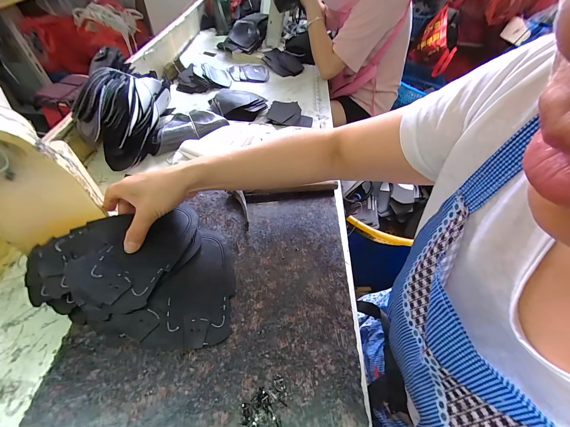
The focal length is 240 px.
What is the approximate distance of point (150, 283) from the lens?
30.7 cm

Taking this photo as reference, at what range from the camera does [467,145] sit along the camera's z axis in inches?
8.41

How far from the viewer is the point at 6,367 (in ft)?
0.95

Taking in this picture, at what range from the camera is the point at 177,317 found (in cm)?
30.5

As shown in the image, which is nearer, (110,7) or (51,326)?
(51,326)

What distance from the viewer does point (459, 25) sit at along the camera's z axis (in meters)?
1.60

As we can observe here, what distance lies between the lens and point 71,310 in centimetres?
30.6

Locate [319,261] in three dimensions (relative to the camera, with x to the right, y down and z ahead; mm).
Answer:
(53, 74, 380)

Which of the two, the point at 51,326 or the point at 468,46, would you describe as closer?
the point at 51,326

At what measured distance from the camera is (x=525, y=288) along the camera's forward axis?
0.17 m

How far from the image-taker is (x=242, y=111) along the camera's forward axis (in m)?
0.65

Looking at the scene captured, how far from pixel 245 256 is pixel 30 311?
292 millimetres

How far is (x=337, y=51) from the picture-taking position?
2.647ft

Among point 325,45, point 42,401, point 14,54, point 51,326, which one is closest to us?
point 42,401

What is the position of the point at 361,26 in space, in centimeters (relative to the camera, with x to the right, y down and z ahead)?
(24.4, -59.7, 78.3)

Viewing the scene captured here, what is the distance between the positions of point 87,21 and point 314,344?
2.39m

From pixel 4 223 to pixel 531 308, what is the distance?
534mm

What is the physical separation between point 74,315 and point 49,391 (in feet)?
0.25

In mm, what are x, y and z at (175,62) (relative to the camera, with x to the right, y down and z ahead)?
(-345, -478, 775)

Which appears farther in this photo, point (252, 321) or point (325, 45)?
point (325, 45)

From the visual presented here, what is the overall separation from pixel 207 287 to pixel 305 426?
19.3cm

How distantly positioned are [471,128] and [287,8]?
93.8cm

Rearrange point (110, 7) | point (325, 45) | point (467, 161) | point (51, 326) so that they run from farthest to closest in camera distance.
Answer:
point (110, 7)
point (325, 45)
point (51, 326)
point (467, 161)
